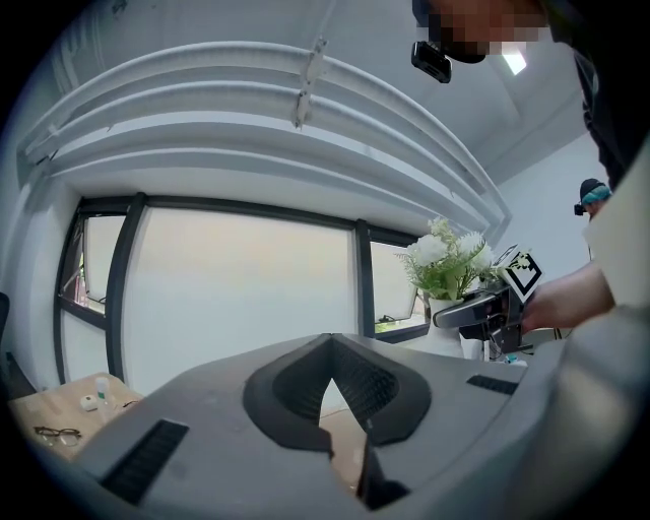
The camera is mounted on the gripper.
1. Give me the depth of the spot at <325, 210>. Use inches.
40.6
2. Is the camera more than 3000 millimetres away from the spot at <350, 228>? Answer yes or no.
No
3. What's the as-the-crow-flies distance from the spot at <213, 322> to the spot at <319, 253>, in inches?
31.0
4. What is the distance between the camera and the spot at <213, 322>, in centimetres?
71.9
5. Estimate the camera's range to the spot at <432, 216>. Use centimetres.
110.9
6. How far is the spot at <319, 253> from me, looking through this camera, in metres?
1.059
